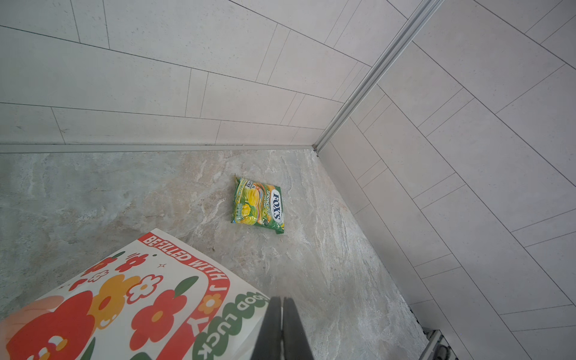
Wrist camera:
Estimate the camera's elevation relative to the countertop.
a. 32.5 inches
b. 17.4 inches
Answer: b.
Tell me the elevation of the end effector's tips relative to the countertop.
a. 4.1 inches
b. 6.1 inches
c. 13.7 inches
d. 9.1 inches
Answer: c.
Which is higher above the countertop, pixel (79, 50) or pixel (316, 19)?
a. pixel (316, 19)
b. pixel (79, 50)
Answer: a.
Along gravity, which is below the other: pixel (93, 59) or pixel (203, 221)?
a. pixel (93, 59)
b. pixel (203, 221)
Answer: b.
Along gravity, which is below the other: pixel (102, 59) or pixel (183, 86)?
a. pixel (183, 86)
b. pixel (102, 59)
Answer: a.
